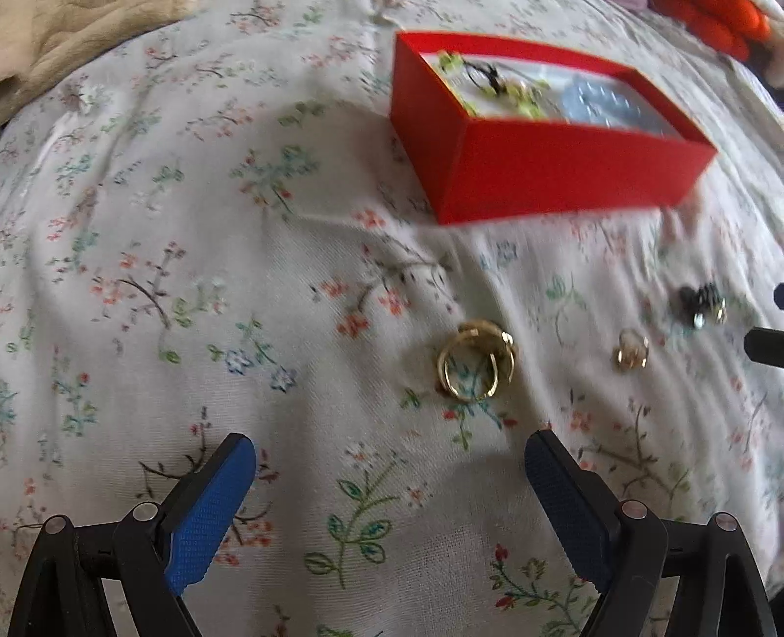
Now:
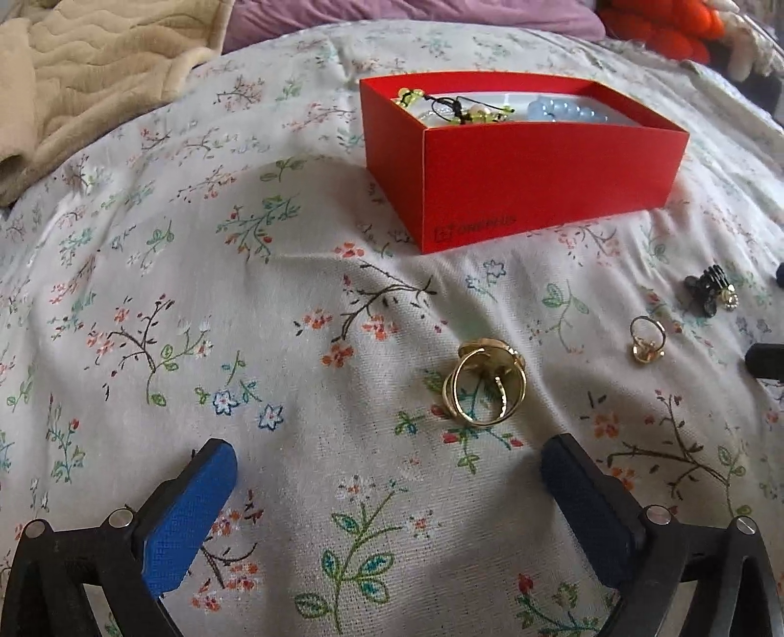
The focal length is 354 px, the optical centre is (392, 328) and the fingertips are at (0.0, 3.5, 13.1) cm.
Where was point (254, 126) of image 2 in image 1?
[270, 55]
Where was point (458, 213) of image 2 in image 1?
[481, 194]
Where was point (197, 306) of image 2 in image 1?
[210, 259]
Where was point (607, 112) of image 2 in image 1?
[641, 104]
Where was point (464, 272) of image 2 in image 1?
[478, 250]
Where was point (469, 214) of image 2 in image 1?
[491, 195]
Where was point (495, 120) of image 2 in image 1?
[530, 98]
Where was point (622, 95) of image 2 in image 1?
[657, 89]
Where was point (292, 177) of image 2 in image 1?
[313, 125]
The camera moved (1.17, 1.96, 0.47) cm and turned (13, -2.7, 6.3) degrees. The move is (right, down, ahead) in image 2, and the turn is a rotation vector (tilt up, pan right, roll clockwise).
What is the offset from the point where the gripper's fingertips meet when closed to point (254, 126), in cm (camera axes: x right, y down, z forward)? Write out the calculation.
Same point in image 1: (270, 55)
Lens distortion: too large to triangulate
Depth by eye ≈ 24.9 cm
Right of the camera ≈ -11.7 cm
Down from the camera ≈ -17.2 cm
From the fingertips = (right, down, depth) − fingertips = (-11.7, -17.2, 24.9) − (0.0, 3.5, 13.1) = (-11.7, -20.7, 11.8) cm
Between the fingers? no
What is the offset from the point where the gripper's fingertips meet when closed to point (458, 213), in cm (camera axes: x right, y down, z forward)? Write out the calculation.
Same point in image 1: (481, 194)
Lens distortion: too large to triangulate
Depth by eye ≈ 13.9 cm
Right of the camera ≈ 2.7 cm
Down from the camera ≈ -4.7 cm
From the fingertips = (right, down, depth) − fingertips = (2.7, -4.7, 13.9) − (0.0, 3.5, 13.1) = (2.7, -8.2, 0.8) cm
Between the fingers? no
